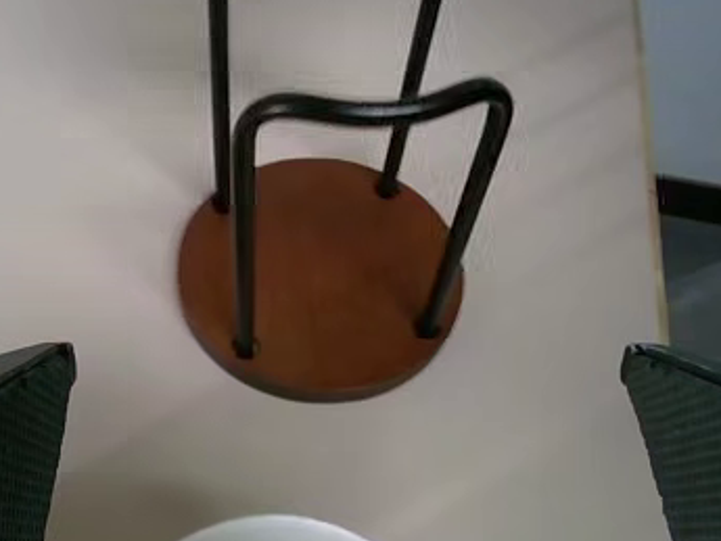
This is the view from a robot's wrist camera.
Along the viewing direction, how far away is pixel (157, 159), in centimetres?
33.0 centimetres
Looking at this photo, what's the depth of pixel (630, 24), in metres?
0.410 metres
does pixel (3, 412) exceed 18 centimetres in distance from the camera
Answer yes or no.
no
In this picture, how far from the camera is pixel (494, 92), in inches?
7.9 inches
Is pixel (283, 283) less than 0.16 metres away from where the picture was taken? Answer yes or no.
no
